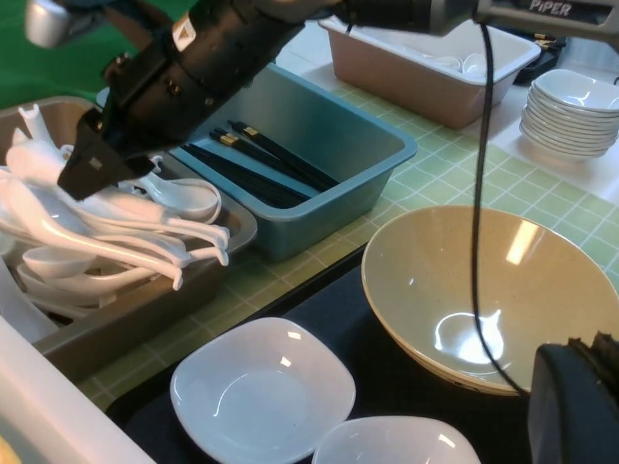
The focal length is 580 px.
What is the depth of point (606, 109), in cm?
78.0
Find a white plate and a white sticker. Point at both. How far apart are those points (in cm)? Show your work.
White plate: at (388, 439), depth ~ 43.0 cm
White sticker: at (182, 29), depth ~ 36.9 cm
Difference across the image ~ 31.0 cm
Depth difference = 43.0 - 36.9 = 6.1 cm
Total distance = sqrt(difference across the image**2 + depth difference**2) = sqrt(31.0**2 + 6.1**2) = 31.6 cm
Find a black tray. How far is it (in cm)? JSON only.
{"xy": [400, 390], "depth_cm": 49.4}
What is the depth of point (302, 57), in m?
1.036
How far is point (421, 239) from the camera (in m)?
0.573
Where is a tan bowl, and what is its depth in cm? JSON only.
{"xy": [549, 300], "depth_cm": 54.7}
